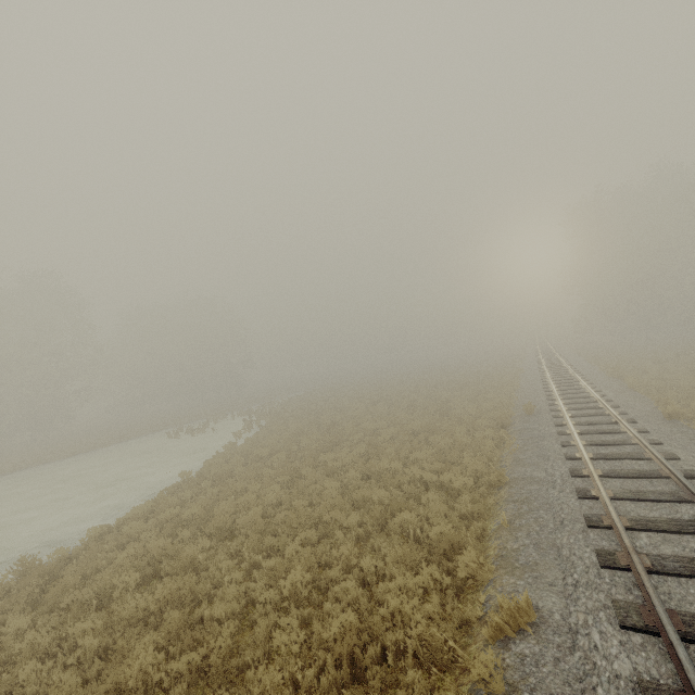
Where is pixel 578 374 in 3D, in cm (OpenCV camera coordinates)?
(1589, 183, 2392)

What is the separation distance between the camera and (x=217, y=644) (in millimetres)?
5418

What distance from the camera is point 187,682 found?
5383 millimetres

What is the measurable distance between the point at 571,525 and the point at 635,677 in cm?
327

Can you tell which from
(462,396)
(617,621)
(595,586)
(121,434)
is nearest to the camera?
(617,621)

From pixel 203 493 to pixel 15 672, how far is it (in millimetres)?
7754

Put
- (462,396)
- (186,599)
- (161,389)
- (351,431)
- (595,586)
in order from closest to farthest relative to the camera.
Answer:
(595,586)
(186,599)
(351,431)
(462,396)
(161,389)

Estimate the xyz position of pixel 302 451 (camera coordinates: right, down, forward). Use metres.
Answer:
(-2.20, 5.06, 16.97)

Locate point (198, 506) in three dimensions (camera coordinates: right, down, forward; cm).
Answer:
(-492, 524, 1145)

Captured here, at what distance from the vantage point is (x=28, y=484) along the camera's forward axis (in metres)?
21.9

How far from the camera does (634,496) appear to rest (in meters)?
7.35

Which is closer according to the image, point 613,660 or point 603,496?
point 613,660

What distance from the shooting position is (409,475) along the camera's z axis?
11.2m

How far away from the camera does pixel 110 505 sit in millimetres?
15445

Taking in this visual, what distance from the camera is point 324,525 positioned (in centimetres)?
919

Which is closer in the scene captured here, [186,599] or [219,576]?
[186,599]

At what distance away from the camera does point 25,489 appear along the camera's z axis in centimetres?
2102

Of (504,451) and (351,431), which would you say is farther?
(351,431)

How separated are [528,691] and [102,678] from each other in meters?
5.78
